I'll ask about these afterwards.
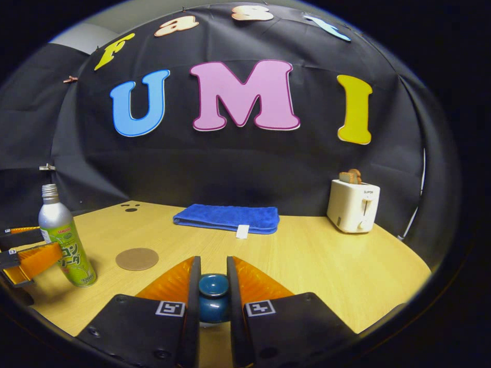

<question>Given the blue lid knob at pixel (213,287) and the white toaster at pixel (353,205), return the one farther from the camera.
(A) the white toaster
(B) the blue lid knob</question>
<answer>(A)</answer>
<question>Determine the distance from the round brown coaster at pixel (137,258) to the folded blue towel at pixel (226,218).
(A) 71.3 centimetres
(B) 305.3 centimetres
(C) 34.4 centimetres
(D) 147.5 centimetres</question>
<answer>(C)</answer>
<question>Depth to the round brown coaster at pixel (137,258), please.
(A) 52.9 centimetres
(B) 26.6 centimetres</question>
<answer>(B)</answer>
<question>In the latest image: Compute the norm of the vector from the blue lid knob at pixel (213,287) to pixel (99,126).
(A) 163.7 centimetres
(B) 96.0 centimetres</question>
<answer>(B)</answer>
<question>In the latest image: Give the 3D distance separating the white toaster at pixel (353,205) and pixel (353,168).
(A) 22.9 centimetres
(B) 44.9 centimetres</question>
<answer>(A)</answer>
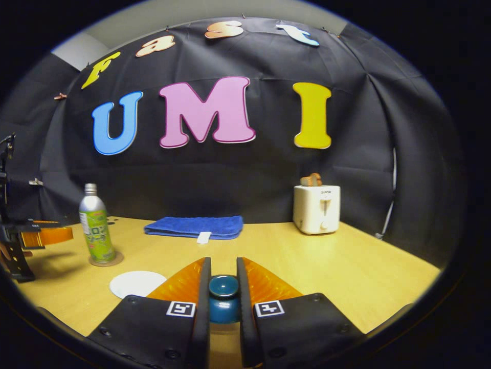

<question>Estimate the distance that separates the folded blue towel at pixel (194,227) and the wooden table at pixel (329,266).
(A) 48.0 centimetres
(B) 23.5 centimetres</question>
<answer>(A)</answer>
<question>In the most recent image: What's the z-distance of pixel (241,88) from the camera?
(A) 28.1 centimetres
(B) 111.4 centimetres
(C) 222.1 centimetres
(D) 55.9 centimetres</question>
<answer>(D)</answer>
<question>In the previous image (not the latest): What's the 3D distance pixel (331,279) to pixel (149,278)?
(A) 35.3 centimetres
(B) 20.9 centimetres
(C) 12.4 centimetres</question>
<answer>(A)</answer>
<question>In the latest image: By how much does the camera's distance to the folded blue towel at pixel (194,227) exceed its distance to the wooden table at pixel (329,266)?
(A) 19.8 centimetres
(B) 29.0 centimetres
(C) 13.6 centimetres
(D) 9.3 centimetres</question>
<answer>(B)</answer>
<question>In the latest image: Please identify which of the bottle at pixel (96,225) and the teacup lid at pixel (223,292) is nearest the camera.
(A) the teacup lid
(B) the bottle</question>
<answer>(A)</answer>
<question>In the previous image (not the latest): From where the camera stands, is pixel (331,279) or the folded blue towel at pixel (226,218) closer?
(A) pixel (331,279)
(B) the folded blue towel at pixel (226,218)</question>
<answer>(A)</answer>
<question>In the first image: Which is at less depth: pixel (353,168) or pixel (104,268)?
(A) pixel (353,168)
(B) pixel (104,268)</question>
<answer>(B)</answer>
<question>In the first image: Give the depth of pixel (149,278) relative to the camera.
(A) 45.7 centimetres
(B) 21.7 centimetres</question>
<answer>(B)</answer>
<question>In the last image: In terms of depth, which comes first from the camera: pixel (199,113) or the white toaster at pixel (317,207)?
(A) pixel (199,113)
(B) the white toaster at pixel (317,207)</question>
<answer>(B)</answer>
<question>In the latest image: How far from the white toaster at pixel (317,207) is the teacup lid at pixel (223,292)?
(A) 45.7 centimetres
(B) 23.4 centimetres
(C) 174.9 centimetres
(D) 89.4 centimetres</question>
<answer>(A)</answer>
